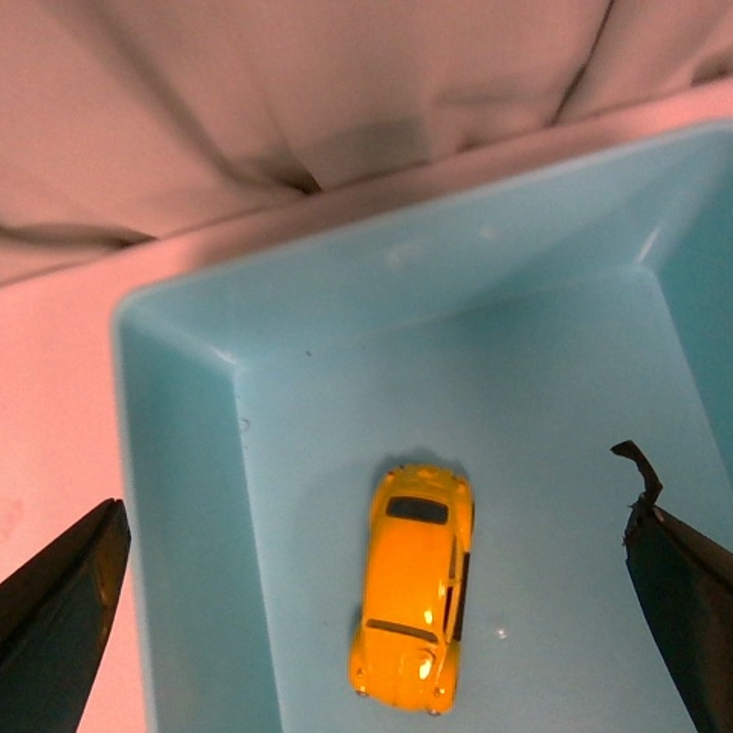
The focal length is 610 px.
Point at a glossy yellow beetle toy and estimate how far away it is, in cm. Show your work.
Position in the image: (403, 665)
Edges: (365, 579), (465, 594)
Apparent size = √((465 − 365)² + (594 − 579)²) = 101 px
Actual size ≈ 4.0 cm
Depth = focal length × actual size ÷ apparent size = 610 × 4.0 ÷ 101 = 24.2 cm
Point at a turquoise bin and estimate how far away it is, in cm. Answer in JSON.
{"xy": [498, 332], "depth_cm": 29.2}
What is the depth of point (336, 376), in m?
0.307
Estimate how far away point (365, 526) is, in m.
0.290
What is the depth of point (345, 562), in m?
0.289
